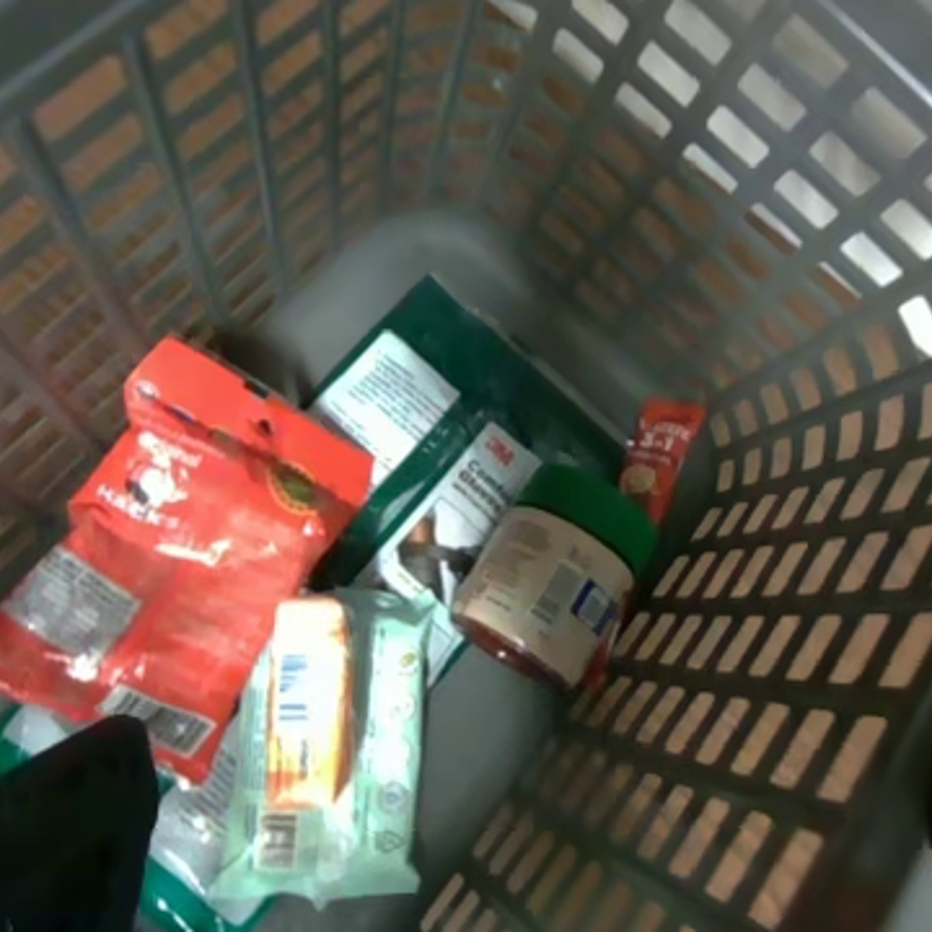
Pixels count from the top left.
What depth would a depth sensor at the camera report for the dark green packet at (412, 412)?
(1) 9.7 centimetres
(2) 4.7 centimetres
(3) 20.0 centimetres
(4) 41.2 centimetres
(4) 41.2 centimetres
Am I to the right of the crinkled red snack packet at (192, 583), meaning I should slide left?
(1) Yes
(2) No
(1) Yes
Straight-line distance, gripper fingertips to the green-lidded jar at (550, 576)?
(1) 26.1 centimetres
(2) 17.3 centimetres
(1) 26.1 centimetres
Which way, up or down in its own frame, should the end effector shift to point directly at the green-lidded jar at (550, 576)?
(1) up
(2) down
(2) down
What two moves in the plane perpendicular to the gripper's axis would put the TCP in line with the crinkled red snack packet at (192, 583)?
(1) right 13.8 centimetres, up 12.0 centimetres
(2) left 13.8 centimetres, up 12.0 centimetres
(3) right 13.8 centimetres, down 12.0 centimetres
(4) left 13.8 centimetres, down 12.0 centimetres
(4) left 13.8 centimetres, down 12.0 centimetres
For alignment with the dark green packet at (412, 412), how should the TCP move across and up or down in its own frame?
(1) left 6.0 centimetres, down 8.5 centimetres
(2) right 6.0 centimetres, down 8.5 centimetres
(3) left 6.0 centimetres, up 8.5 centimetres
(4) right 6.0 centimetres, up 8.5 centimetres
(1) left 6.0 centimetres, down 8.5 centimetres
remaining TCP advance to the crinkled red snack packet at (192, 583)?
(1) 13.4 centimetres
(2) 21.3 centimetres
(2) 21.3 centimetres
